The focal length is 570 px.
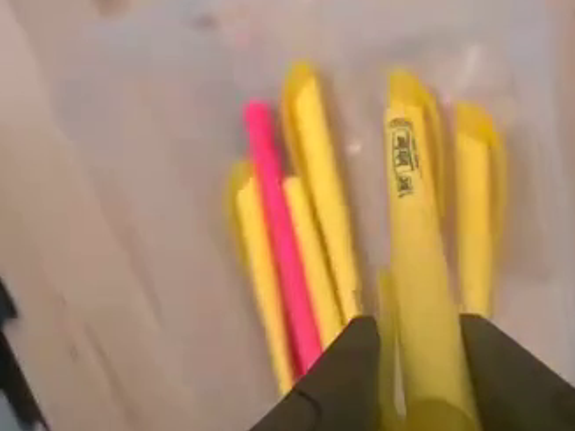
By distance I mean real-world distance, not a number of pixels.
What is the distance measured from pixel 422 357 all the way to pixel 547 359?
0.451ft

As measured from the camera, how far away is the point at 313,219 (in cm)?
22.3

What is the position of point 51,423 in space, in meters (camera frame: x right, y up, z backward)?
(-0.126, -0.113, -0.320)

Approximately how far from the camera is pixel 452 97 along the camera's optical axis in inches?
7.89

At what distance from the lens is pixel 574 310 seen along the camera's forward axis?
0.621 feet

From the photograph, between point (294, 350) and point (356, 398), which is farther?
point (294, 350)

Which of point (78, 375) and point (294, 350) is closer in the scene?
point (294, 350)

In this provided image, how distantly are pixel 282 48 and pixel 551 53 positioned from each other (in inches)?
3.99

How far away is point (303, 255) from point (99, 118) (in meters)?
0.122

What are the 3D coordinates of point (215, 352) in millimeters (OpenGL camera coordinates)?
(-32, -63, -263)

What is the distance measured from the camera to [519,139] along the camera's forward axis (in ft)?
0.629

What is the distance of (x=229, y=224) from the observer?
0.249 m

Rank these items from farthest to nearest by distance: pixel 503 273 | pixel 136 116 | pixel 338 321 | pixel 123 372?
pixel 123 372 → pixel 136 116 → pixel 338 321 → pixel 503 273

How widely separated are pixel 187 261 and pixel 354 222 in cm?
8.4

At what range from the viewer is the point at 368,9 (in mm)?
211

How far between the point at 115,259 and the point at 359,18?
160 millimetres

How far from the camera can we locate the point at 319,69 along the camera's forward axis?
0.223 metres

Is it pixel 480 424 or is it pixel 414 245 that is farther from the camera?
pixel 414 245

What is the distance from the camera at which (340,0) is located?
0.216 m

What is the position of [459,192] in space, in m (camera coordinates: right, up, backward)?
(0.059, 0.008, -0.190)

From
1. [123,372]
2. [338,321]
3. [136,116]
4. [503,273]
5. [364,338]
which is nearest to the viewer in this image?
[364,338]

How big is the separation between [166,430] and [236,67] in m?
0.176

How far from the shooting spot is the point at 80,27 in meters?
0.274
